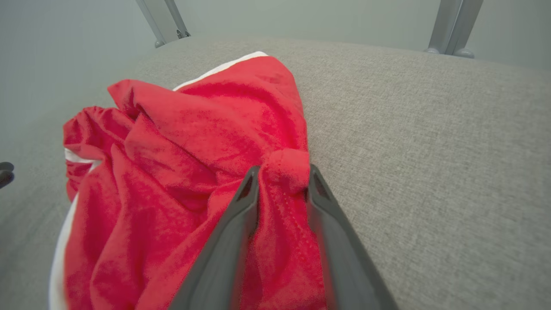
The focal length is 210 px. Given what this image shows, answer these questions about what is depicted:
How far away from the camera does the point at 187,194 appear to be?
0.373 feet

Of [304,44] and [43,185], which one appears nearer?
[43,185]

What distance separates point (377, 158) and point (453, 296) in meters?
0.076

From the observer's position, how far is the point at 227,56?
30.1 cm

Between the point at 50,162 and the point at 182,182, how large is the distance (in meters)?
0.210

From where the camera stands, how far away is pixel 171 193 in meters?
0.113

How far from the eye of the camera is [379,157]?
0.135m

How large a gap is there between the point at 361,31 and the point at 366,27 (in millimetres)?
16

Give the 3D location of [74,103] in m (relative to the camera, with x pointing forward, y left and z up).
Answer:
(0.314, 0.309, 0.077)

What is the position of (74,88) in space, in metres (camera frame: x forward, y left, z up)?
(0.728, 0.718, 0.234)

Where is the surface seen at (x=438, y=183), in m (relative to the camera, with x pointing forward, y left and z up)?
(0.117, -0.090, -0.016)

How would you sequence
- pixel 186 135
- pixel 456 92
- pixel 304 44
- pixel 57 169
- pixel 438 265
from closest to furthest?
1. pixel 438 265
2. pixel 186 135
3. pixel 456 92
4. pixel 57 169
5. pixel 304 44

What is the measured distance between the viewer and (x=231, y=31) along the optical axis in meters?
0.804

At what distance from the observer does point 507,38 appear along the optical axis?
1.270 feet

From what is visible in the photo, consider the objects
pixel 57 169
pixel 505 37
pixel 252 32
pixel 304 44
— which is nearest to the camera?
pixel 57 169

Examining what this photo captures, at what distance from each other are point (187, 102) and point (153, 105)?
2.0cm

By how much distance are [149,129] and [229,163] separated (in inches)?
2.14

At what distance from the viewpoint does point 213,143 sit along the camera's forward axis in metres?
0.117

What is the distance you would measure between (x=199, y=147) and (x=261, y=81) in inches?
2.62

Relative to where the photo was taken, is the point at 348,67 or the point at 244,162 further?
the point at 348,67

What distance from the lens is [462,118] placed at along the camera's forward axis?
146mm

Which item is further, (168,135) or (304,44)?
(304,44)

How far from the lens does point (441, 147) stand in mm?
132
